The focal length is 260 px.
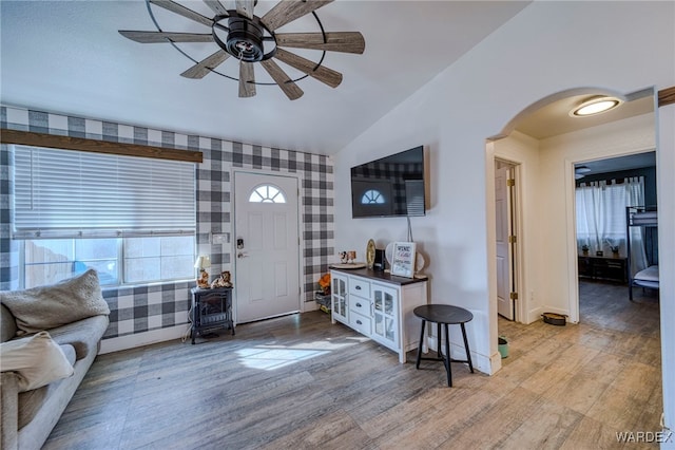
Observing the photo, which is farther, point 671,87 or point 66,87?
point 66,87

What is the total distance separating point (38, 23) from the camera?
63.4 inches

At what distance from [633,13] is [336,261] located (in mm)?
3748

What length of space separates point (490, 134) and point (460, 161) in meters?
0.31

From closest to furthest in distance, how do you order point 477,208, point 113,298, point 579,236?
point 477,208 < point 113,298 < point 579,236

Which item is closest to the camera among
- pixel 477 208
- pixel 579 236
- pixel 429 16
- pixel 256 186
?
pixel 429 16

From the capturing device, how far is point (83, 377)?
7.21 feet

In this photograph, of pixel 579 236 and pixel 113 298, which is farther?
pixel 579 236

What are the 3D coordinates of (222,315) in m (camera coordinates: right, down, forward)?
(-1.36, 1.06, 3.03)

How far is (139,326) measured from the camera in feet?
9.32

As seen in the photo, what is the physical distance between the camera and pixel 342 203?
13.3 ft

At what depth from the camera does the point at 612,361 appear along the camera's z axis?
7.50 ft

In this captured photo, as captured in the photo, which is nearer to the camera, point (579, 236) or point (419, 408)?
point (419, 408)

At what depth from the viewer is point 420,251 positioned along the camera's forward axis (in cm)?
278

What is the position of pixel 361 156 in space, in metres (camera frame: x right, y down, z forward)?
(0.33, -0.95, 3.59)

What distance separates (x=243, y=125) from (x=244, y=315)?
242 centimetres

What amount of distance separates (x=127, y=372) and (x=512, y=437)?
303 cm

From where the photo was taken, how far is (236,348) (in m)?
2.75

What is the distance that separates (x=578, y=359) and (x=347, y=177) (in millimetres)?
3215

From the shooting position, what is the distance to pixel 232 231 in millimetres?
3393

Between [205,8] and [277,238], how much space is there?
261 cm

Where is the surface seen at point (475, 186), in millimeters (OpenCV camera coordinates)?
(1201, -336, 2248)

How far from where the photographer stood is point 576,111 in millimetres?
2639
